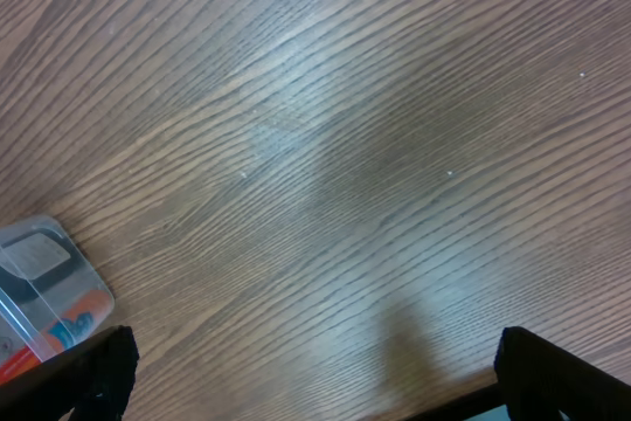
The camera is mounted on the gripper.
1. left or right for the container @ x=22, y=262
Left.
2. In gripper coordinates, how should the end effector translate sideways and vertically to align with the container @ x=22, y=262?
Left 0.228 m, down 0.090 m.
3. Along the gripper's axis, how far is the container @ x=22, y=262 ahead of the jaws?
0.178 m.
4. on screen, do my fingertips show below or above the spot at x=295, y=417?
Above.
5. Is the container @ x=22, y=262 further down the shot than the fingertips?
No.
